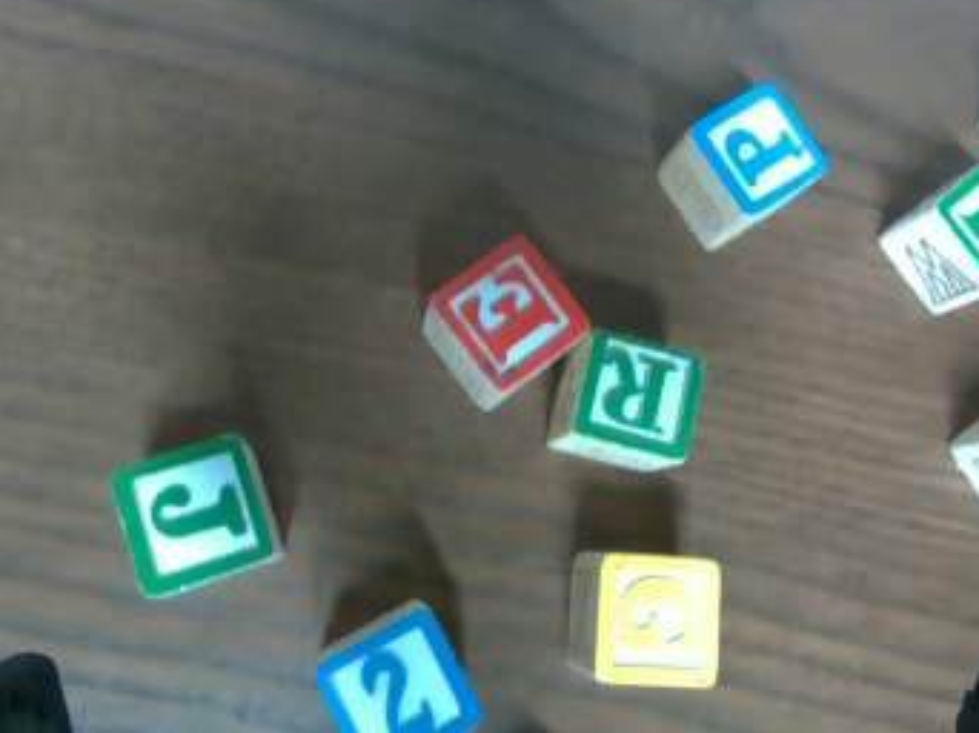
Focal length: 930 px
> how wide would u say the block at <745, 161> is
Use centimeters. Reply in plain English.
I'd estimate 4.1 cm.
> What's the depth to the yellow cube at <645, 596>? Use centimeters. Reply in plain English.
Looks like 22.3 cm.
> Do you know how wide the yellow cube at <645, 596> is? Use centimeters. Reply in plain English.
About 3.7 cm.
